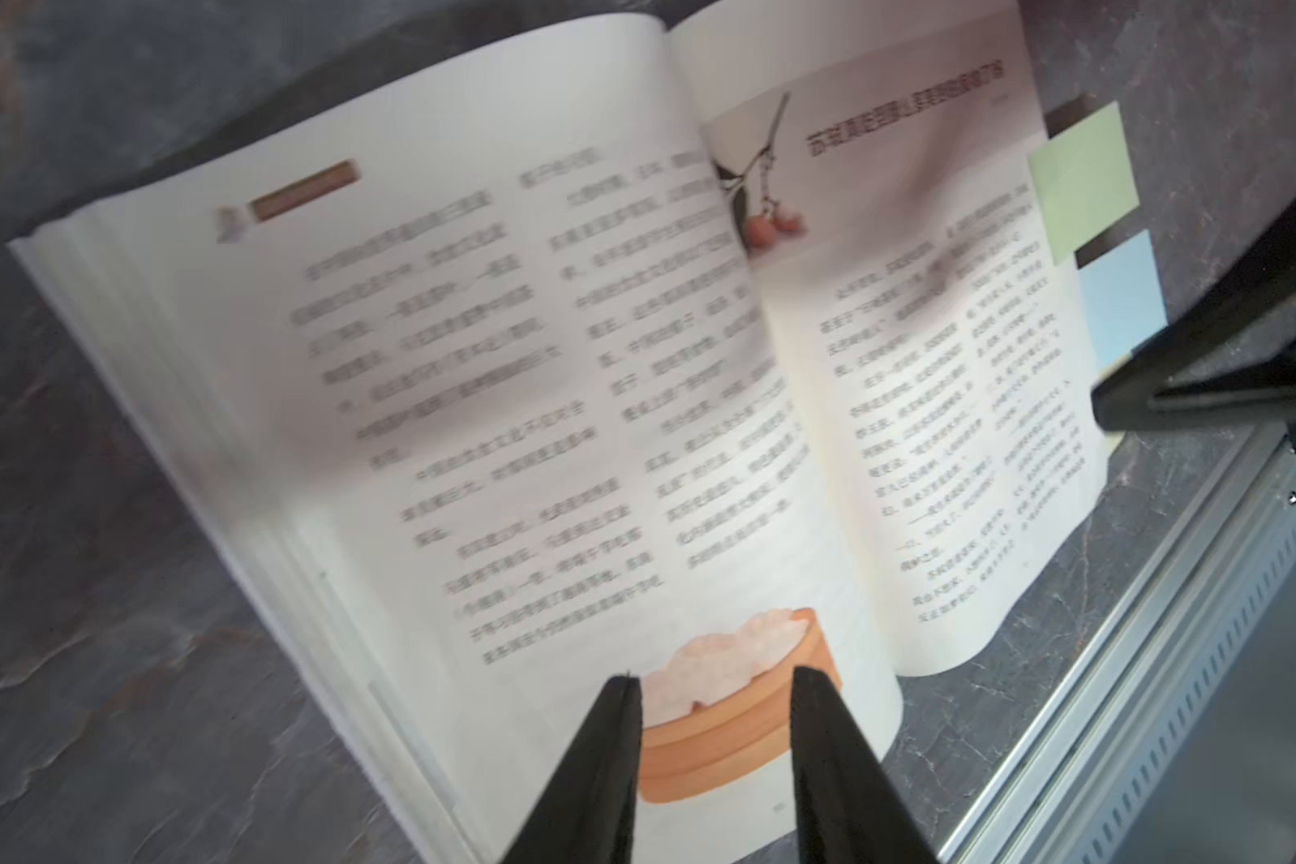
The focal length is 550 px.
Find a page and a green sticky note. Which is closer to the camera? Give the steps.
Page: at (449, 289), depth: about 15.8 cm
Green sticky note: at (1082, 171), depth: about 27.6 cm
Depths: 15.8 < 27.6
Answer: page
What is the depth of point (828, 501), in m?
0.205
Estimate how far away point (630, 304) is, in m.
0.164
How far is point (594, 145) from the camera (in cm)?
16.3
